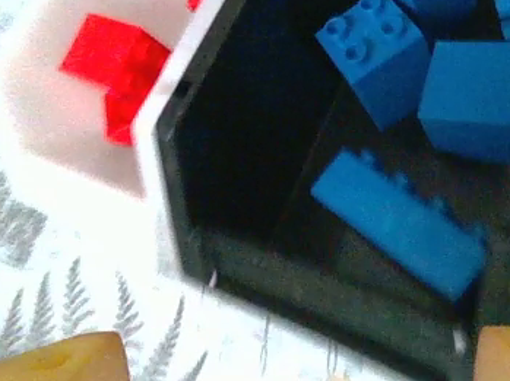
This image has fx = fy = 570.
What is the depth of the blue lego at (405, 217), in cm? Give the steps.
Real span ≈ 2.1 cm
Endpoints: (381, 249), (420, 198)
Span in pixels = sqrt((420 - 381)^2 + (249 - 198)^2) = 64 px
Depth = focal length * real span / span in pixels = 570 * 2.1 / 64 = 18.7 cm
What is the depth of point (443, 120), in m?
0.192
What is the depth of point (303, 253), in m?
0.228
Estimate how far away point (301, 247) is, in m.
0.229
